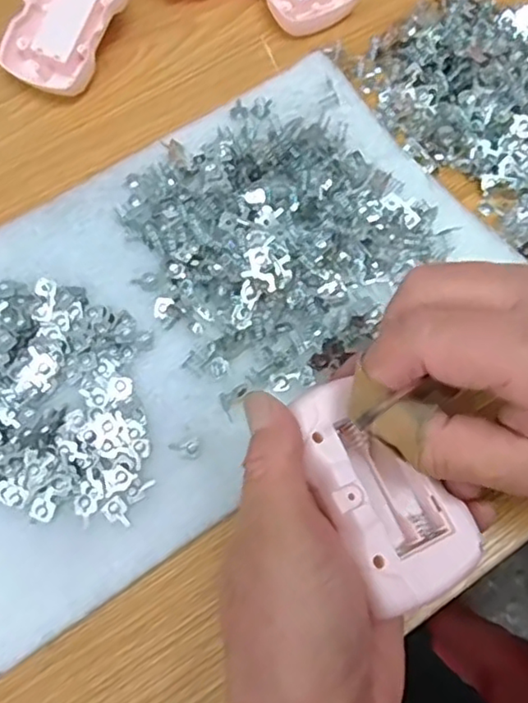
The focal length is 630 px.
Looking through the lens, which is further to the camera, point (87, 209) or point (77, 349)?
point (87, 209)

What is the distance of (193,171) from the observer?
0.333 m

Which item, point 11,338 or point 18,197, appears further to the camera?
point 18,197

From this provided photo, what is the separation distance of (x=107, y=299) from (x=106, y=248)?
0.029 meters

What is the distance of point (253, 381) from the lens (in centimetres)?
29.4

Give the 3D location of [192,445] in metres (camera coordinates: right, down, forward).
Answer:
(-0.032, 0.043, 0.287)

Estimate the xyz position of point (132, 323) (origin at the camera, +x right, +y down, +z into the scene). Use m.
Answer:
(-0.064, -0.014, 0.309)

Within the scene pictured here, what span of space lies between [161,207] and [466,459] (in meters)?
0.202

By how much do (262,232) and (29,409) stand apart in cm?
14.0

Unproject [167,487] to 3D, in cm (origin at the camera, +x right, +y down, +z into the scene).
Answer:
(-4.3, 6.1, 28.1)

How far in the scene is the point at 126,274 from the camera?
31.9 centimetres

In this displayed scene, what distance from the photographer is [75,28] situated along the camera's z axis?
360 millimetres

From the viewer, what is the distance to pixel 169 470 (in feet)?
0.928

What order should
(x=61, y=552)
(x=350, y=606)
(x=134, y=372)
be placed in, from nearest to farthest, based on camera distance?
(x=350, y=606), (x=61, y=552), (x=134, y=372)

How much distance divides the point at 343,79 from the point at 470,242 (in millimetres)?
123

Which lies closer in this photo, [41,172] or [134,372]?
[134,372]

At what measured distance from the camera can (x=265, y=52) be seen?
386mm

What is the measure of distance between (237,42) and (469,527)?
0.316m

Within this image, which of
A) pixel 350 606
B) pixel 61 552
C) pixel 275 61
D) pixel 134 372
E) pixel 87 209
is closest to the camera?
pixel 350 606

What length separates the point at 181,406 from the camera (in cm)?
29.4

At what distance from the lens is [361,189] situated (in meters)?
0.326

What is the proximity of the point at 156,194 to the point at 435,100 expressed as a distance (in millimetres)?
168

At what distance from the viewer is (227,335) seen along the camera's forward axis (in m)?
0.302
